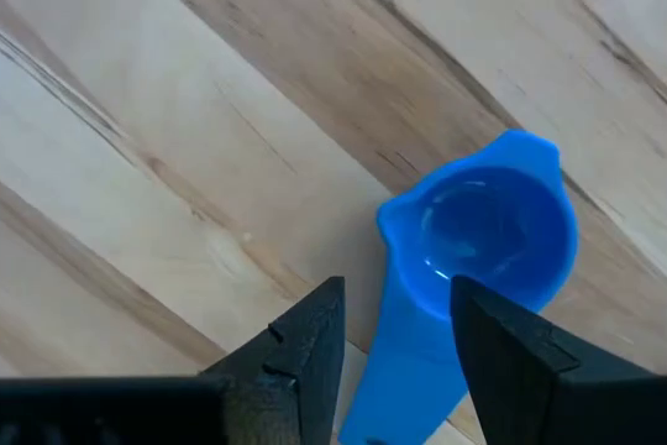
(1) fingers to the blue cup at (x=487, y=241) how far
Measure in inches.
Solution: Measured from the fingertips, the blue cup at (x=487, y=241) is 1.6 in away.
